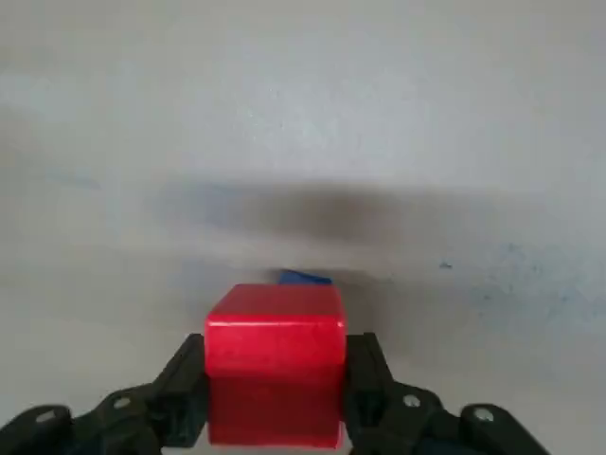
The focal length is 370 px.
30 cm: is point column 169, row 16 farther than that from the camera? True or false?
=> false
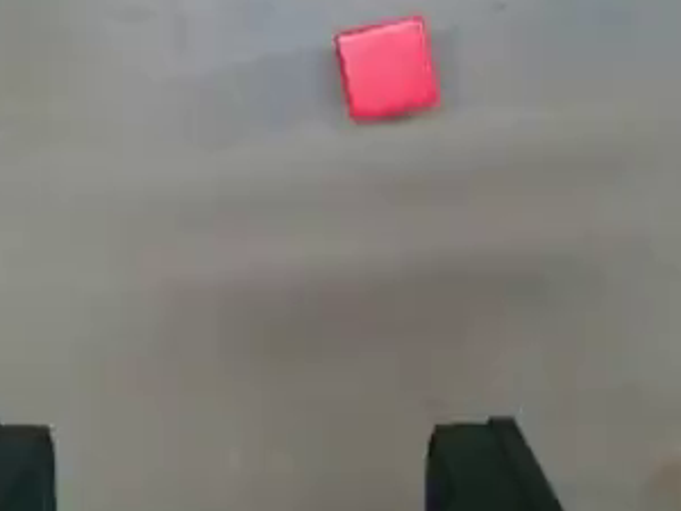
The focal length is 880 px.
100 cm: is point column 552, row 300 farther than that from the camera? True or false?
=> false
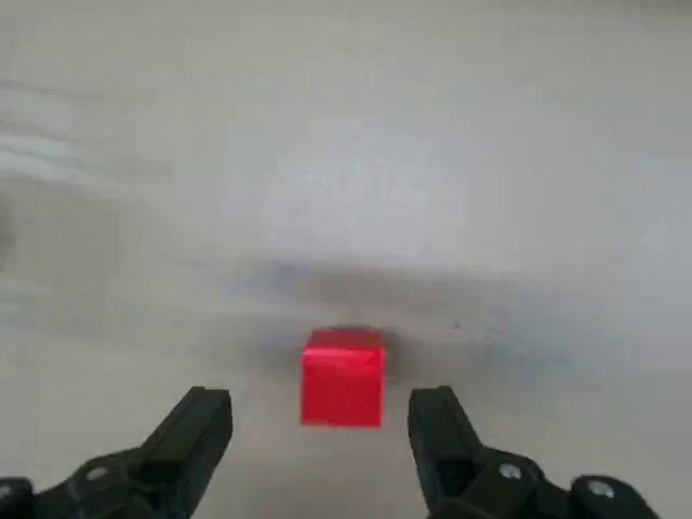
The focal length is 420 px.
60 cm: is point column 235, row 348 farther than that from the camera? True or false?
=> false
